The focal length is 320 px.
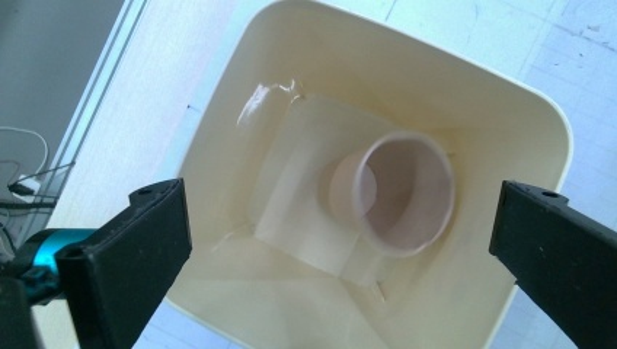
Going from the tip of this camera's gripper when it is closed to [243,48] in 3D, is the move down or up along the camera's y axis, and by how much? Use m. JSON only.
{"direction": "up", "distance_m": 0.066}

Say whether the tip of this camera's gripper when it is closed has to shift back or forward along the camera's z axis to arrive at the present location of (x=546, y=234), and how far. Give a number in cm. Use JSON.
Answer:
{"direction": "back", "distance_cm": 3.7}

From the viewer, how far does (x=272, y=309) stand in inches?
7.09

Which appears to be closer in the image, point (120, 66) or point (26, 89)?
point (120, 66)

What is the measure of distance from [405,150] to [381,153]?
19mm

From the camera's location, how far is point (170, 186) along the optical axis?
0.083 meters

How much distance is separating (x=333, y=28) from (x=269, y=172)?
0.504 feet

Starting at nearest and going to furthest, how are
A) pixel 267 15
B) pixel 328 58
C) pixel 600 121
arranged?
pixel 267 15
pixel 328 58
pixel 600 121

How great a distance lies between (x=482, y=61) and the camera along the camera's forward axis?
27.7 cm

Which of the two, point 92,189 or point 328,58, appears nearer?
point 328,58

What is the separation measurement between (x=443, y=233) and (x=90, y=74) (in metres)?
1.159

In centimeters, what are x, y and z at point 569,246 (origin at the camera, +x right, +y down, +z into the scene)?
(5.8, 1.6, 7.0)

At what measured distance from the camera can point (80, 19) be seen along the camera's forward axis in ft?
3.270

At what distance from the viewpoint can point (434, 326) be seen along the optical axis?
174 mm

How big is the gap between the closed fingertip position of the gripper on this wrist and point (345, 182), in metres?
0.140

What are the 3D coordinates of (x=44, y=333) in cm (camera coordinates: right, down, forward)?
(-25.5, 15.4, 30.3)

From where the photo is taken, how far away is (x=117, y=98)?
31.0cm

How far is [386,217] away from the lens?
0.275m

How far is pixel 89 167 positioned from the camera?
311mm

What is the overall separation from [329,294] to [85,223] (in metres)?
0.245

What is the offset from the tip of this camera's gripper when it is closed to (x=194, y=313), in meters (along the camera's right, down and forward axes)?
(-0.061, 0.055, 0.029)

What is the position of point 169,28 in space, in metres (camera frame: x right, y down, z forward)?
(-0.136, -0.143, 0.306)

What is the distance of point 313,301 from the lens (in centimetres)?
21.6

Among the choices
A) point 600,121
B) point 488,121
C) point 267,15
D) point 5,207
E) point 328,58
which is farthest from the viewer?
point 5,207

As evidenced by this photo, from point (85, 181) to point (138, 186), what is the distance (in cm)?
6.1

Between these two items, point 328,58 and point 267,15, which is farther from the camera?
point 328,58
